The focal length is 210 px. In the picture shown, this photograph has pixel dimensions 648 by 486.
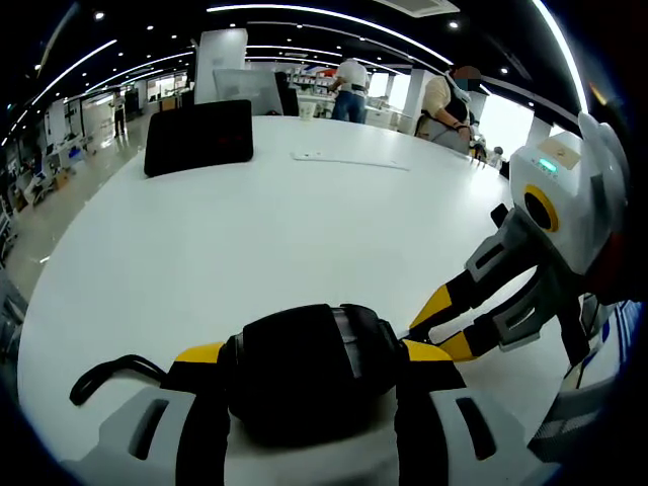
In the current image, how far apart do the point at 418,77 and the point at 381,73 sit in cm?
122.5

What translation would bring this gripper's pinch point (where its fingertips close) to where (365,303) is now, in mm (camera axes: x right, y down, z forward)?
(38, -5, 75)

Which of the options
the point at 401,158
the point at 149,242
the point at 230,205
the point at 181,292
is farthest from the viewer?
the point at 401,158

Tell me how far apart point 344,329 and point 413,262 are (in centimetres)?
19.9

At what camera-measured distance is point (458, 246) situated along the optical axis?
285 mm

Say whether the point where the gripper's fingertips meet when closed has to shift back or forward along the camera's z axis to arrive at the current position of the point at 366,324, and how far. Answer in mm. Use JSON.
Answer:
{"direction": "back", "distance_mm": 38}

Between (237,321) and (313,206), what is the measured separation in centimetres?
19.2

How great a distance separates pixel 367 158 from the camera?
0.508 m

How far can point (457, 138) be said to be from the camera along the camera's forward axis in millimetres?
1095

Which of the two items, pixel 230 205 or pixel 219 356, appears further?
pixel 230 205

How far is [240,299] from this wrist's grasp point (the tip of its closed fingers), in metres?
0.093

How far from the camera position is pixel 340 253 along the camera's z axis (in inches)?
9.23

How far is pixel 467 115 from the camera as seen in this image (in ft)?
3.432

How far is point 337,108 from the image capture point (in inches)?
91.02

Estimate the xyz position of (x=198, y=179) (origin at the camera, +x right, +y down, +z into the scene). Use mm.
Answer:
(-210, -115, 317)

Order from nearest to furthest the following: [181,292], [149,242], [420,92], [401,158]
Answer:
[181,292] → [149,242] → [401,158] → [420,92]

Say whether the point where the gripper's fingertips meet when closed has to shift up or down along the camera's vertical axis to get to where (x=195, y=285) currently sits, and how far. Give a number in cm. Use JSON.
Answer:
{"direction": "up", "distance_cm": 2.2}

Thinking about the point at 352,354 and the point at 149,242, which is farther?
the point at 149,242

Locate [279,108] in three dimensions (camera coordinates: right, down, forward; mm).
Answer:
(-250, -861, 1128)

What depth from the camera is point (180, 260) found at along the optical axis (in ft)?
0.620

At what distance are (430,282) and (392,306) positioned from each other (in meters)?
0.066

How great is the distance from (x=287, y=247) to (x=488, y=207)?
1.922 feet

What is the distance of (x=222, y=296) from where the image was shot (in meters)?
0.171

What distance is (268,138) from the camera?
53.5 cm

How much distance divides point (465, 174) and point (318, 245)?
78.9 cm

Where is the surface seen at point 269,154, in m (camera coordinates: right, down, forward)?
(-0.110, -0.203, 0.434)
